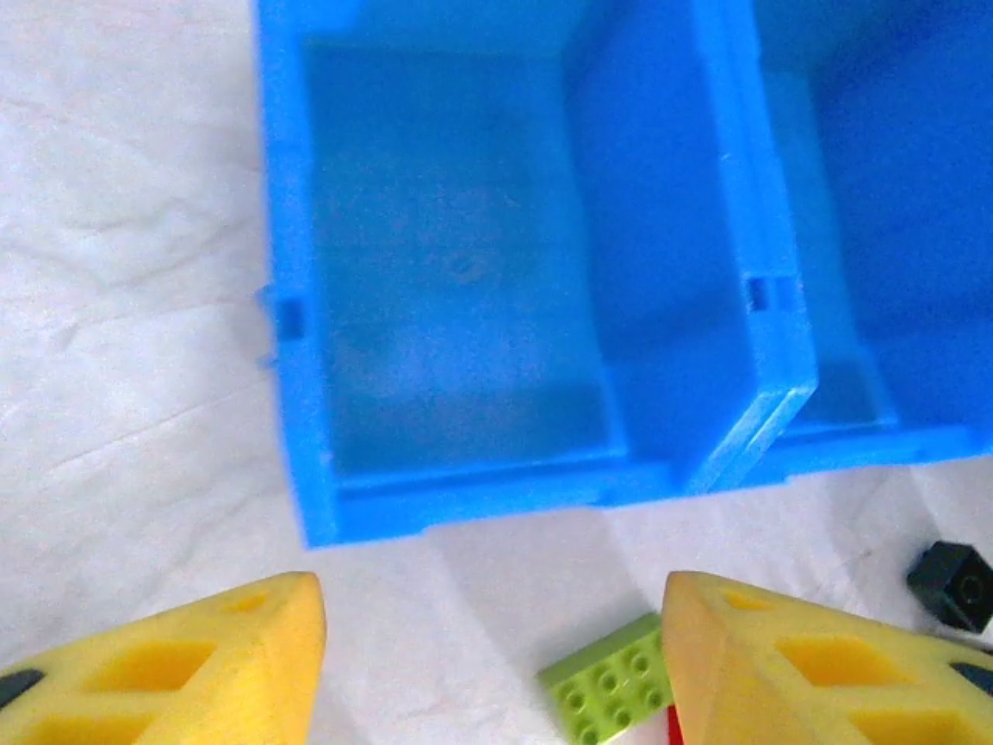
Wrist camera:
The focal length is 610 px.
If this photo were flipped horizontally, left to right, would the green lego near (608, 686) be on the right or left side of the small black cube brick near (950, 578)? Right
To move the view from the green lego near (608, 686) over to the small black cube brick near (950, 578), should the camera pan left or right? Right
